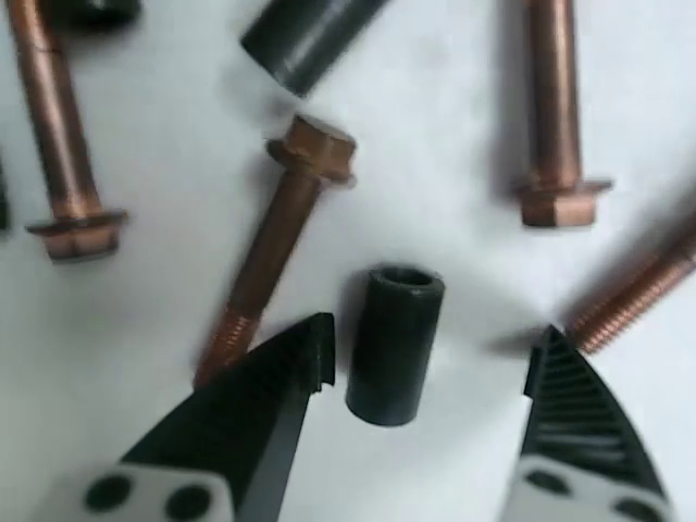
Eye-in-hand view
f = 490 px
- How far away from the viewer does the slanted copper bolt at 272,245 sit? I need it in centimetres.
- It's roughly 10.9 centimeters from the lens.
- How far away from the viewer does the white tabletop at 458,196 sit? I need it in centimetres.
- It's roughly 11.1 centimeters from the lens.
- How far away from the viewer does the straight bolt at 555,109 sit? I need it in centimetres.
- It's roughly 9.7 centimeters from the lens.
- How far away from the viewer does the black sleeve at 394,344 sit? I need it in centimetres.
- It's roughly 10.7 centimeters from the lens.
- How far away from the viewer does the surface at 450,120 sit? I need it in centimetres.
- It's roughly 10.6 centimeters from the lens.
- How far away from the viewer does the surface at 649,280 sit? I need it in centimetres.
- It's roughly 11.0 centimeters from the lens.
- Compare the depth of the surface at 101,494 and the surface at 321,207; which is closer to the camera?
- That's the surface at 101,494.
